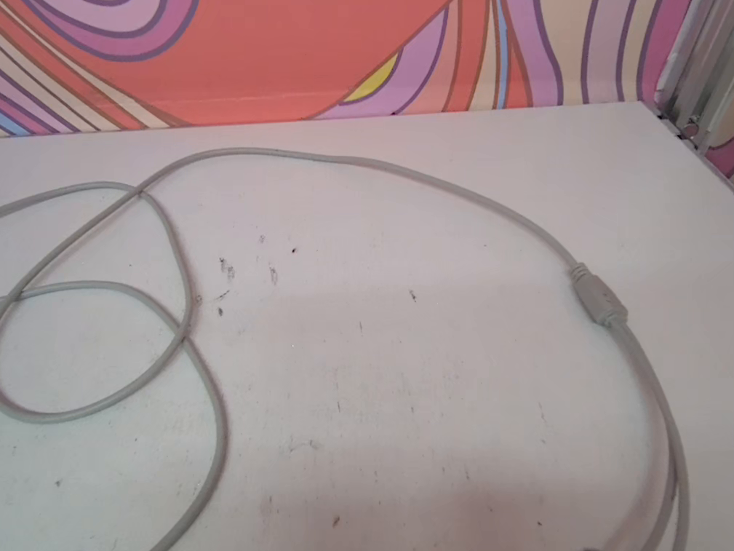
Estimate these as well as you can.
* **farther from lens, the surface at (x=40, y=433) or the surface at (x=367, y=86):** The surface at (x=367, y=86).
* **farther from lens, the surface at (x=341, y=469) or the surface at (x=418, y=17):** The surface at (x=418, y=17).
* **the surface at (x=96, y=44) camera depth:** 37.0 cm.
* **camera-to-surface at (x=142, y=391) distance:** 20.6 cm.
* **the surface at (x=708, y=220) z distance from camera:** 29.2 cm.
